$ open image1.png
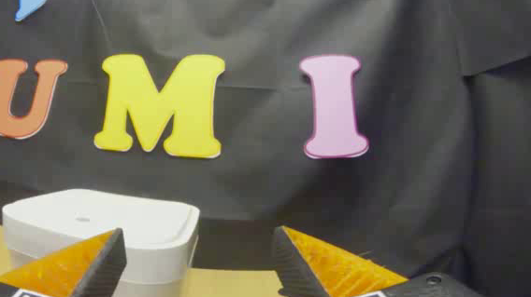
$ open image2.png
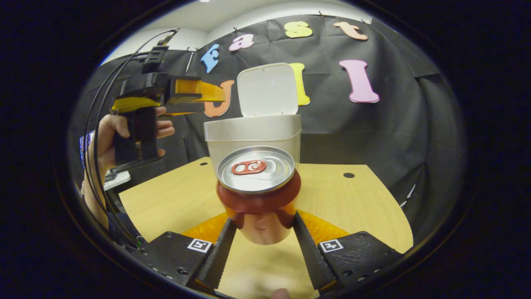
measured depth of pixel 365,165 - 0.557 m
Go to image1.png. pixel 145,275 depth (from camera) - 0.220 m
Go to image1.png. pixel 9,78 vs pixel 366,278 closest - Pixel 366,278
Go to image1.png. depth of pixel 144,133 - 0.703 m
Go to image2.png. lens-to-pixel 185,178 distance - 0.576 m
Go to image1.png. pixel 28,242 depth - 0.202 m
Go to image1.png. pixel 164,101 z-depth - 0.708 m
